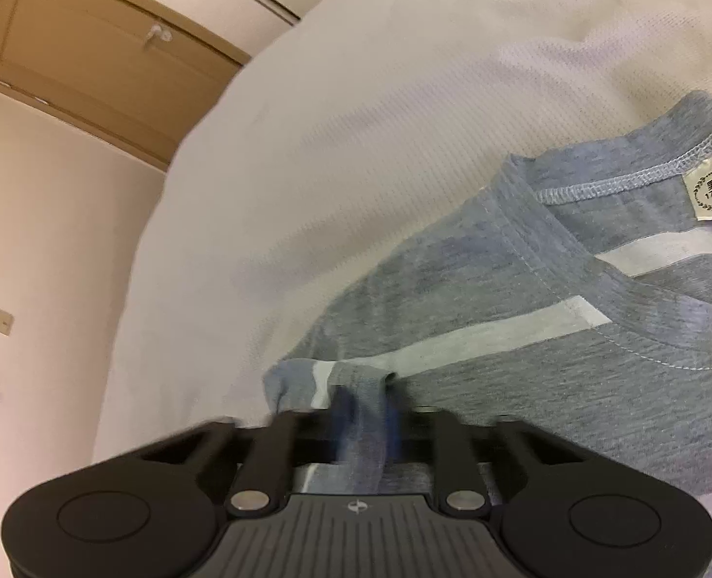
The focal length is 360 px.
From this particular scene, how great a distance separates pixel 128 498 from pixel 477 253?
0.12 m

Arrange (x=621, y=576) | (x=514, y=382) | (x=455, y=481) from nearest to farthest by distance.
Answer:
(x=621, y=576), (x=455, y=481), (x=514, y=382)

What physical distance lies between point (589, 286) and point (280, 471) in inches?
4.10

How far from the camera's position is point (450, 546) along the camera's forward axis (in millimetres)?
41

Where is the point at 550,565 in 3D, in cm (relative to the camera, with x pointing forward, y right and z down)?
(3.4, 2.7, 3.7)

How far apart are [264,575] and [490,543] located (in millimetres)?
32

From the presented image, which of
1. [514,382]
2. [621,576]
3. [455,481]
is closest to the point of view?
[621,576]

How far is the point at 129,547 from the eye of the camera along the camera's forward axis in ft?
0.12

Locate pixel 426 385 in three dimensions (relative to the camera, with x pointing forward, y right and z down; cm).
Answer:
(12.4, 2.5, 3.4)

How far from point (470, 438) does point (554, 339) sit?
4.7 cm

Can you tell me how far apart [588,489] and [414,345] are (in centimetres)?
8.6

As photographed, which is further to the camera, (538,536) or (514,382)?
(514,382)

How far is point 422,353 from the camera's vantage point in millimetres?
127

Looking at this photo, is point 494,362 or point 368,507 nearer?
point 368,507

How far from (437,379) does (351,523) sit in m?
0.08

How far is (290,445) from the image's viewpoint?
7.4 centimetres

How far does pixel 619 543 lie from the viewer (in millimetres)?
34

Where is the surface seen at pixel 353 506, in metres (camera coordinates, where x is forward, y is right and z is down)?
(0.052, -0.001, 0.036)

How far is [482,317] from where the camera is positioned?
11.8 centimetres

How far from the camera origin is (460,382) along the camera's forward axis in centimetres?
11.7

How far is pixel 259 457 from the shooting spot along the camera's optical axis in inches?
2.64

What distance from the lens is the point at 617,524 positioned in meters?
0.04
